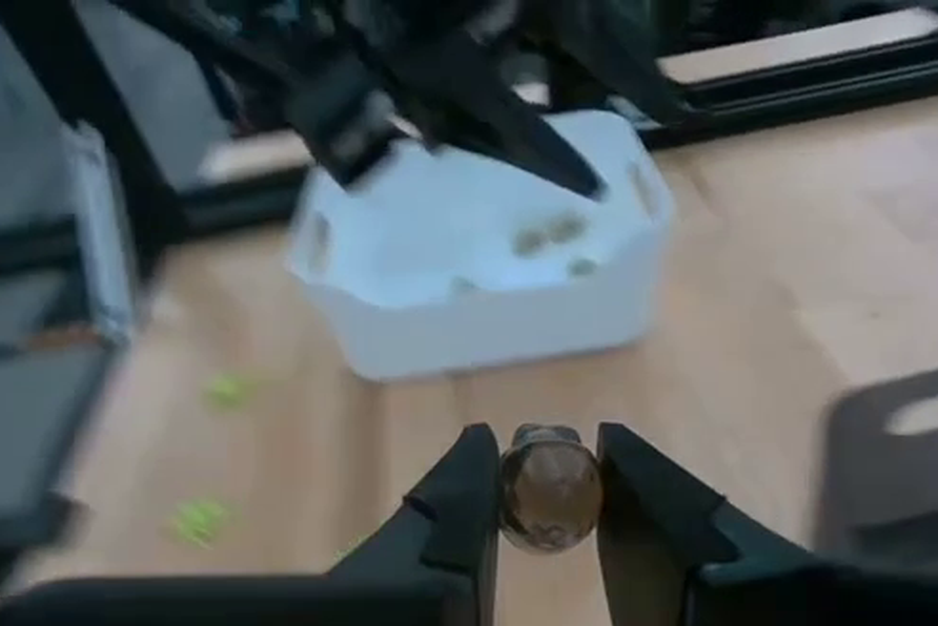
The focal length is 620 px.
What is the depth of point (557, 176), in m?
0.234
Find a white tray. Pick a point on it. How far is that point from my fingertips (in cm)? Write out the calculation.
Where the fingertips would meet: at (539, 450), depth: about 10.9 cm
White tray: at (464, 266), depth: about 42.2 cm
Ahead = object depth - fingertip depth = 42.2 - 10.9 = 31.3 cm
Right of the fingertips: about -2.0 cm
Down from the fingertips: about -7.2 cm
Straight-line distance = sqrt(ahead^2 + right^2 + down^2) = sqrt(31.3^2 + (-2.0)^2 + (-7.2)^2) = 32.2 cm
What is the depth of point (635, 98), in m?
0.239
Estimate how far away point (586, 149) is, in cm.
39.4
